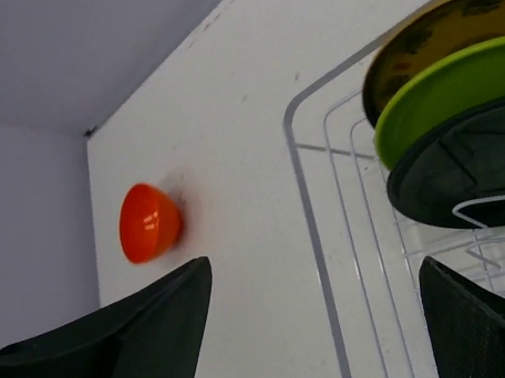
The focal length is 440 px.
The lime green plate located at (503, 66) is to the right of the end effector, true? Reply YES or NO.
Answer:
YES
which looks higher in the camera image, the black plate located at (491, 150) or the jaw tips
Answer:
the black plate located at (491, 150)
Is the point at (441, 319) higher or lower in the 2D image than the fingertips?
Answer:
lower
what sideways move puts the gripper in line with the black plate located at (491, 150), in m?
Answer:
0.095 metres to the right
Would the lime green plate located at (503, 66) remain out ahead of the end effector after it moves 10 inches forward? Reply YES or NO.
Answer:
NO
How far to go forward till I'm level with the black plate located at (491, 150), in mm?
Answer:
92 millimetres
